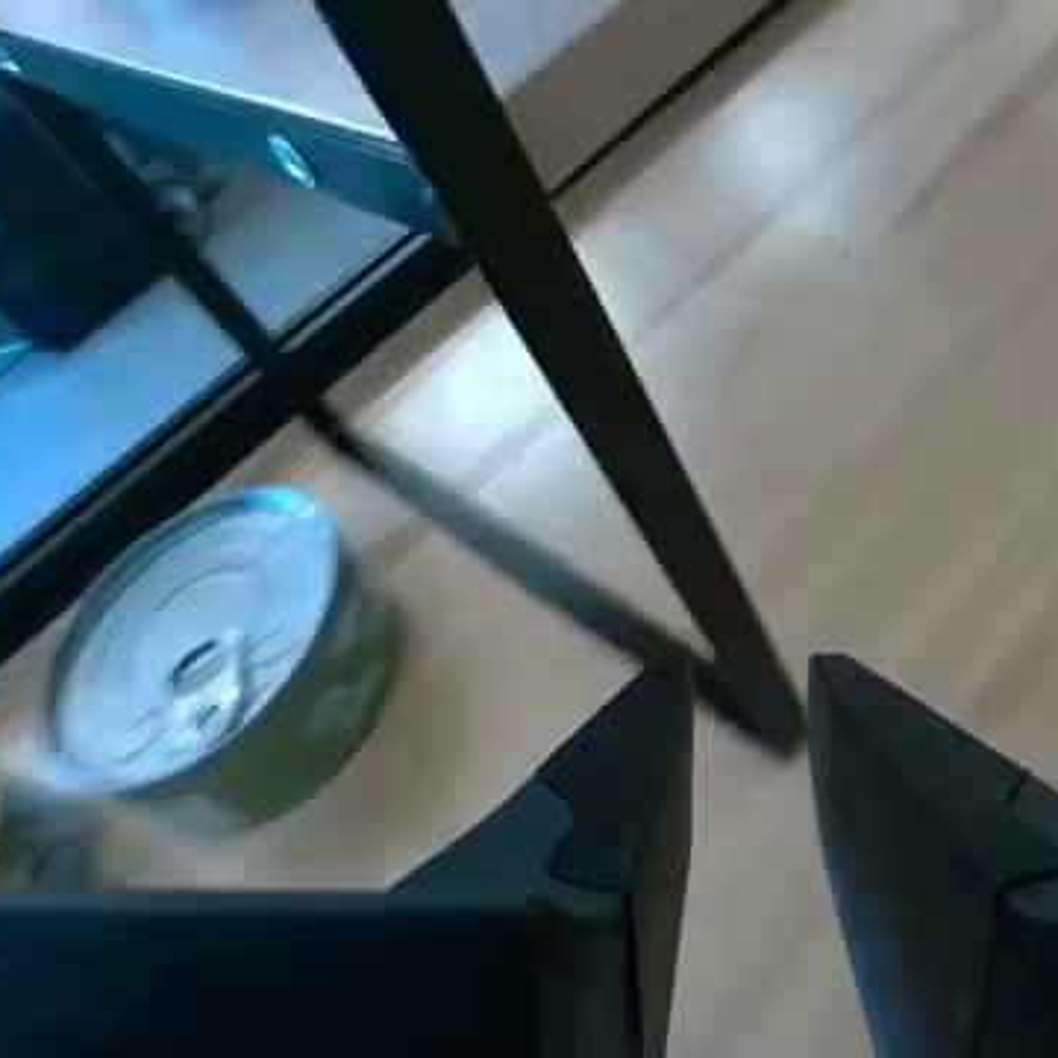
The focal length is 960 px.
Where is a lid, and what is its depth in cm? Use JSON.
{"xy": [207, 606], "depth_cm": 24.3}
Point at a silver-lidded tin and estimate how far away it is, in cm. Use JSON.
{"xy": [227, 662], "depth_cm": 22.8}
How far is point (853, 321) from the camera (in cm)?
27.5
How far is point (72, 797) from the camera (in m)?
0.261
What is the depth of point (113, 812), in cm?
25.3
